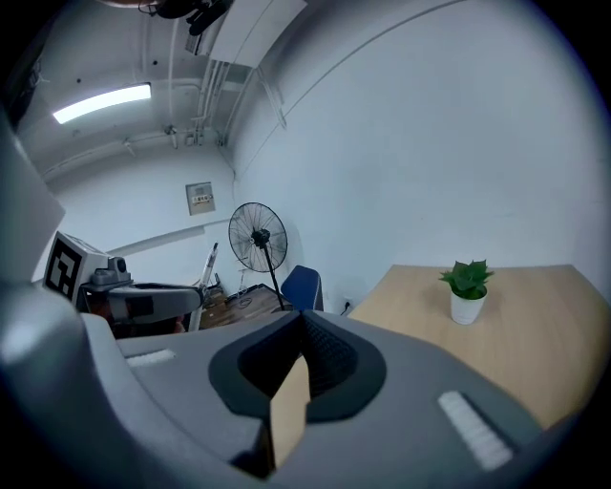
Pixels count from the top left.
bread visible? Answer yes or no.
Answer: No
